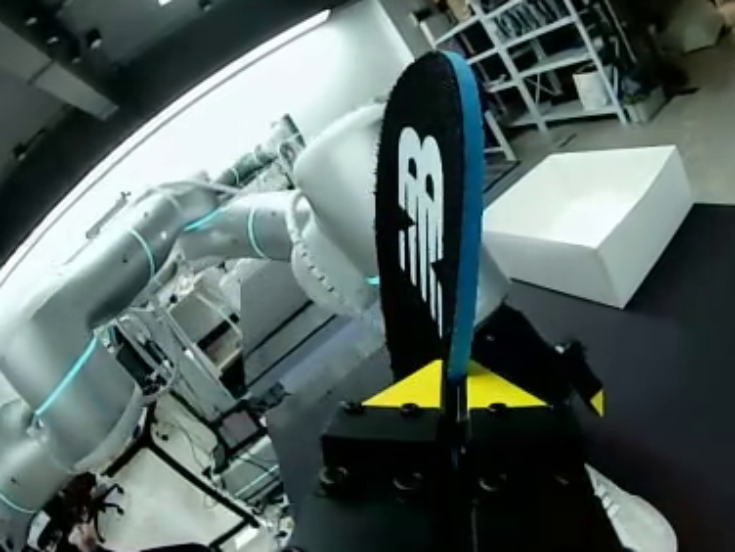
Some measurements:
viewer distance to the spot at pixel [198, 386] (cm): 202
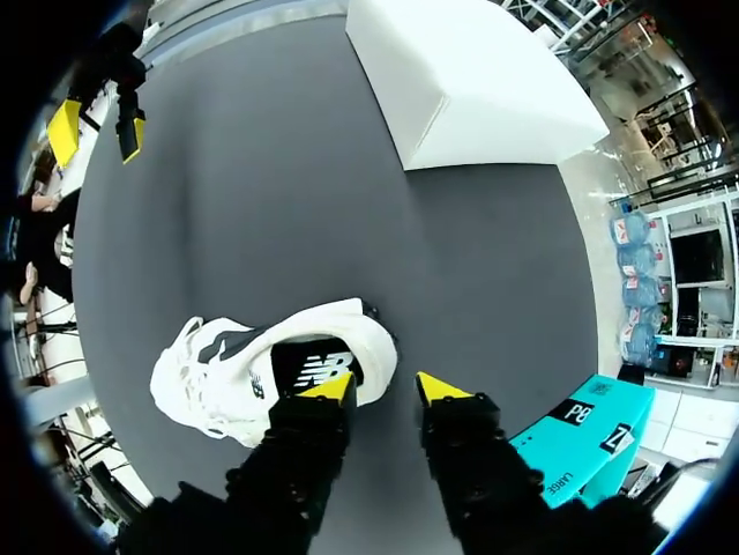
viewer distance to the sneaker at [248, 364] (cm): 15
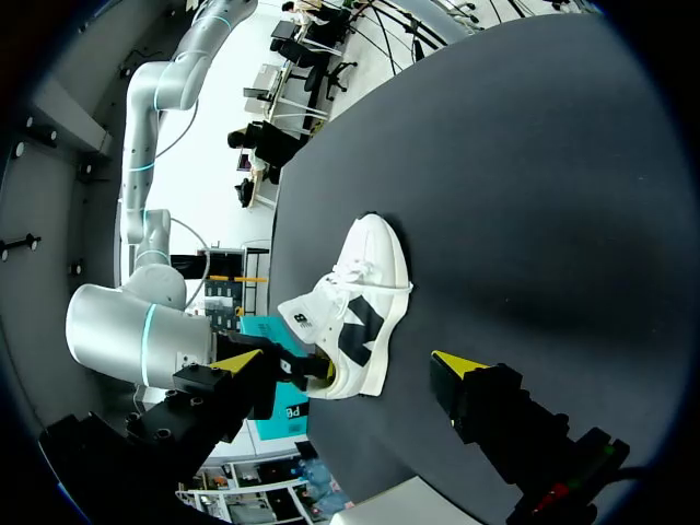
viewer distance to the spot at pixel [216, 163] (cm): 262
